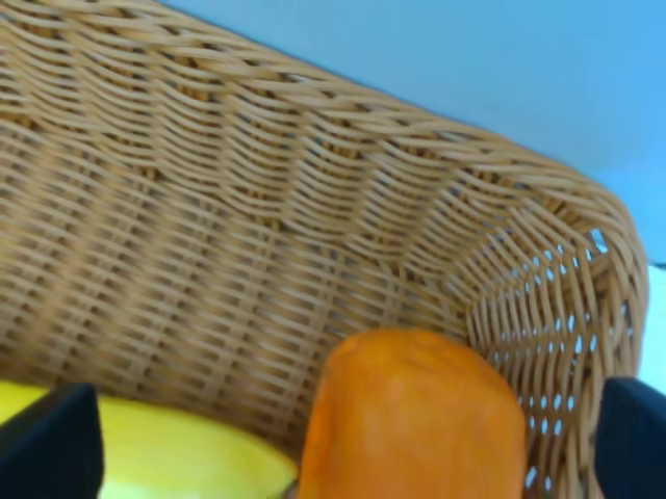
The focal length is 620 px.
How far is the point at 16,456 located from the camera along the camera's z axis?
0.090 meters

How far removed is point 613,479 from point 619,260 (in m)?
0.105

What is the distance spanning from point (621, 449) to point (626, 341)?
0.317 ft

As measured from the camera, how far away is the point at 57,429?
0.100 metres

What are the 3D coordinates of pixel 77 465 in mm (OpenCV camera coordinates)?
(-43, 36, 107)

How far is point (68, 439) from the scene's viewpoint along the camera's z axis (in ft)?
0.340

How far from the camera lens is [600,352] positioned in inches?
7.74

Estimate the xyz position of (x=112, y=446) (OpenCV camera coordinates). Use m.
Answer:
(-0.066, 0.058, 0.189)

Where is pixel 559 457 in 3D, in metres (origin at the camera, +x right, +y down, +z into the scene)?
(0.071, 0.064, 0.198)

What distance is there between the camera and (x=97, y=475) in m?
0.115

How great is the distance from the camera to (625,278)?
198 mm

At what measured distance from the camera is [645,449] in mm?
100

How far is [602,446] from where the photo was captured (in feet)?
0.378

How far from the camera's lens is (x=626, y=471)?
0.106m
